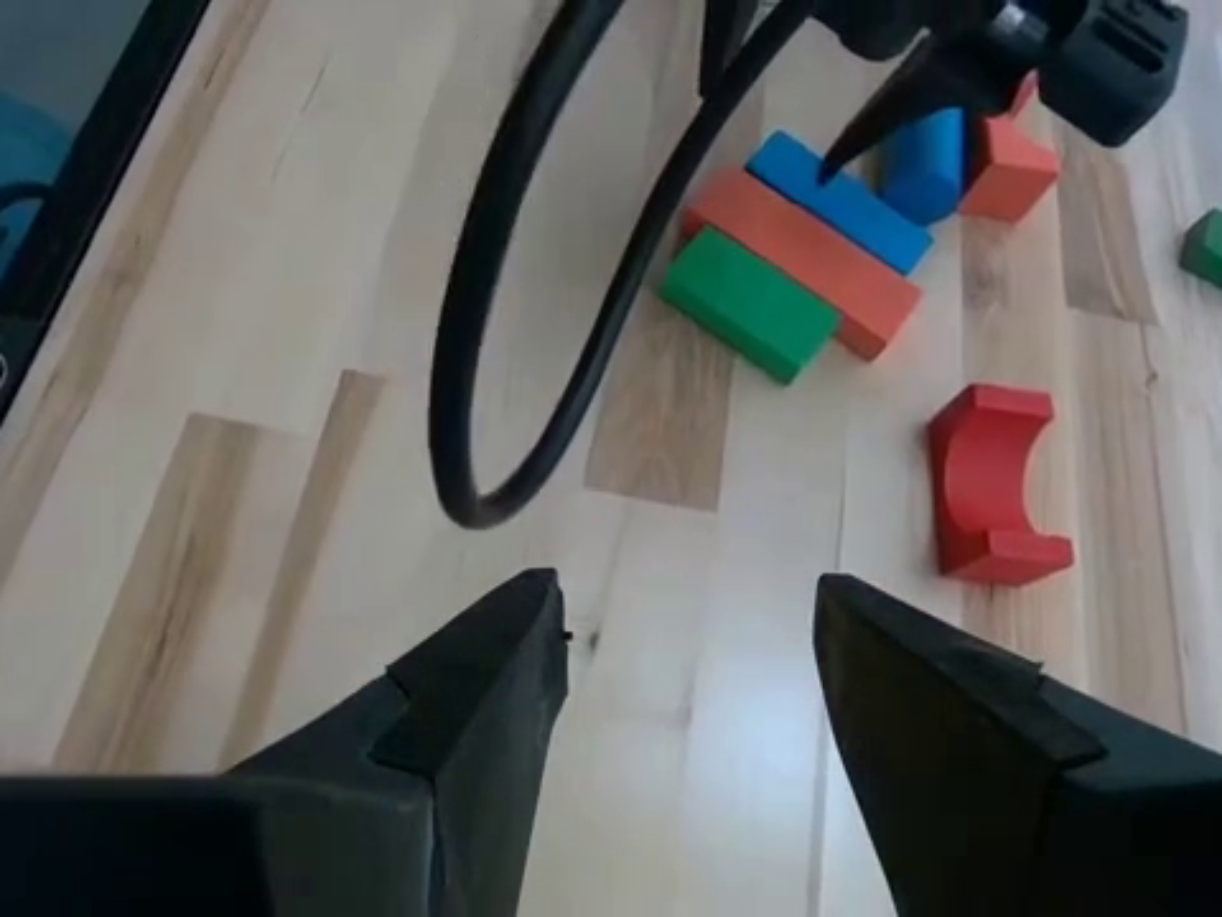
Width-wise, the green bar at (x=739, y=296) comes in at 3.3 cm.
From where the picture was taken, the orange bar at (x=739, y=205) is about 30.9 cm away.
The length of the green bar at (x=739, y=296) is about 5.9 cm.
